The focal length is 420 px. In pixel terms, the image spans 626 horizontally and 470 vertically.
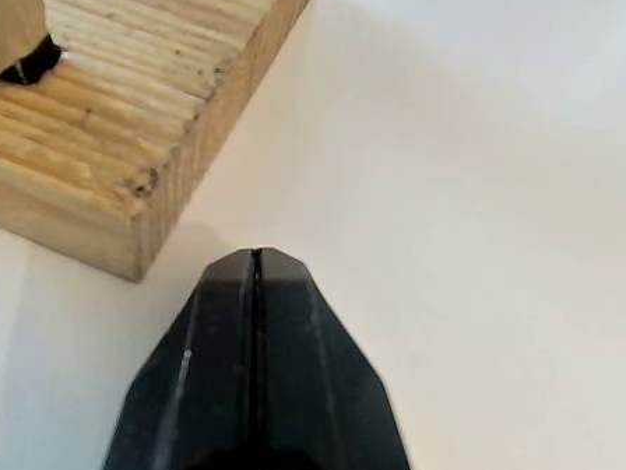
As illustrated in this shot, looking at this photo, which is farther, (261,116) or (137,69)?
(261,116)

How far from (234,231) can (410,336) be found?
48mm

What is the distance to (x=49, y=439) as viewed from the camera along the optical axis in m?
0.075

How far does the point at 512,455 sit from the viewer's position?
0.090m

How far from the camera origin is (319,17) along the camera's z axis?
15.2 centimetres

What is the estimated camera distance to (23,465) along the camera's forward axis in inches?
2.86

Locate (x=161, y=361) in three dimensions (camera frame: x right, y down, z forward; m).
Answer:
(-0.023, 0.020, 0.063)

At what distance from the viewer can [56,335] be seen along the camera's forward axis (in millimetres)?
84

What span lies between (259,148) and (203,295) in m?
0.056

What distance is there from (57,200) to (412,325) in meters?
0.080

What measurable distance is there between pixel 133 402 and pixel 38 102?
67mm

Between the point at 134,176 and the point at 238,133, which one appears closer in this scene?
the point at 134,176

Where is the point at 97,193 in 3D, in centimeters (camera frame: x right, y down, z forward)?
(-4.1, -0.8, 7.8)

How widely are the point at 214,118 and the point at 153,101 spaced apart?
0.053ft

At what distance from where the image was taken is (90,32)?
3.98 inches

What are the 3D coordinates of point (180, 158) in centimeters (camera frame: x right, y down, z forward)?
(-3.0, -1.7, 9.2)

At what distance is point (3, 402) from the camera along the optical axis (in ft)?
0.251

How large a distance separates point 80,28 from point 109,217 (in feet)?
0.184

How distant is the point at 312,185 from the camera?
115 mm

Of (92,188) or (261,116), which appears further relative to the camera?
(261,116)

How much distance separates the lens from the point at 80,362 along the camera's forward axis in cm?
8.3
